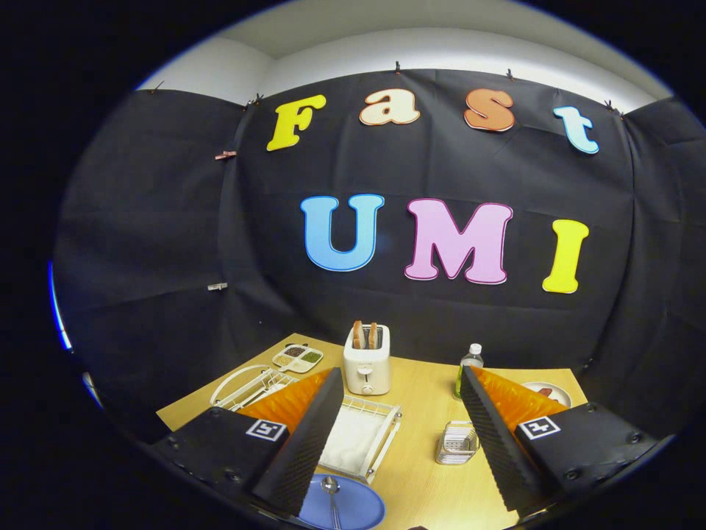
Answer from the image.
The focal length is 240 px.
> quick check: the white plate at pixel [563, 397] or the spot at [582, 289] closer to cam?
The white plate at pixel [563, 397]
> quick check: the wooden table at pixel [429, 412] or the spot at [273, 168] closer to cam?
The wooden table at pixel [429, 412]
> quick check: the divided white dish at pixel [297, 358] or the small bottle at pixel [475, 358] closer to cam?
The small bottle
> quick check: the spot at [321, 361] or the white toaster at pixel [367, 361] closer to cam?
The white toaster at pixel [367, 361]
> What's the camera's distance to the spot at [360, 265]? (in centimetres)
Around 85.3 centimetres
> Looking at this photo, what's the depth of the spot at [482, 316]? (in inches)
Around 28.4 inches
